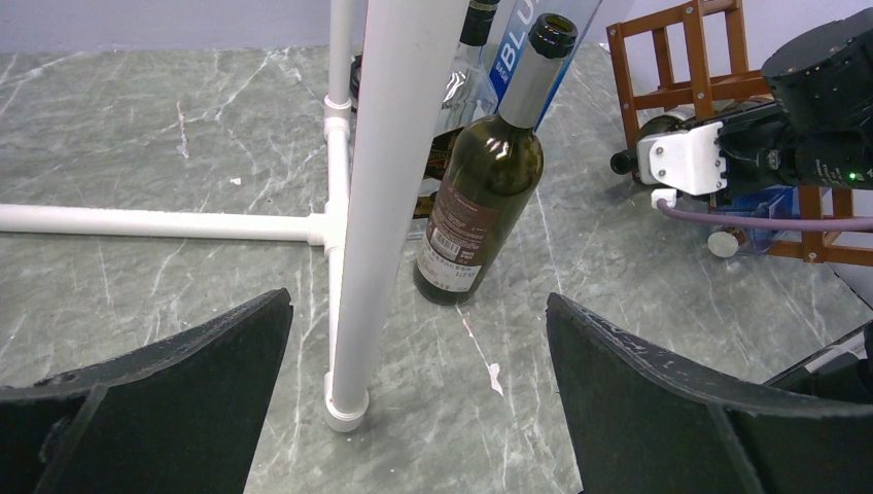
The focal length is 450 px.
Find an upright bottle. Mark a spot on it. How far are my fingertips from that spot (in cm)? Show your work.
Where the fingertips would meet: pixel (417, 302), depth ≈ 14.9 cm
Upright bottle: pixel (483, 196), depth ≈ 34.2 cm
Ahead = object depth - fingertip depth = 34.2 - 14.9 = 19.3 cm
Right of the fingertips ≈ 4.3 cm
Down from the fingertips ≈ -5.9 cm
Straight-line distance = sqrt(ahead^2 + right^2 + down^2) = sqrt(19.3^2 + 4.3^2 + (-5.9)^2) = 20.6 cm
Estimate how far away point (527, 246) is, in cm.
55.3
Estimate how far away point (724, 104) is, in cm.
56.3
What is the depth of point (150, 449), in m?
0.075
